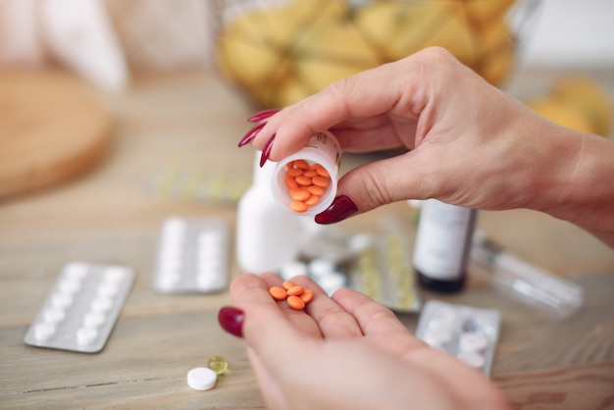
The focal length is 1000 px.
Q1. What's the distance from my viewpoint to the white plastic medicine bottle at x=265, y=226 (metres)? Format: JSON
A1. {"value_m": 0.637}

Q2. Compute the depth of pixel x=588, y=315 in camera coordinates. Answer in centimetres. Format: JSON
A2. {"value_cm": 63.3}

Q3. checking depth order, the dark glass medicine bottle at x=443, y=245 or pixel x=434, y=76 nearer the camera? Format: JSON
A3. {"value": "pixel x=434, y=76"}

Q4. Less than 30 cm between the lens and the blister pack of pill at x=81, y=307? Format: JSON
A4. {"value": false}

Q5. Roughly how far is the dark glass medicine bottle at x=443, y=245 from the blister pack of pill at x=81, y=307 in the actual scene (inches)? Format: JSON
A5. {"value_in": 8.8}

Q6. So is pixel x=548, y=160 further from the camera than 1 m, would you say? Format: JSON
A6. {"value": false}

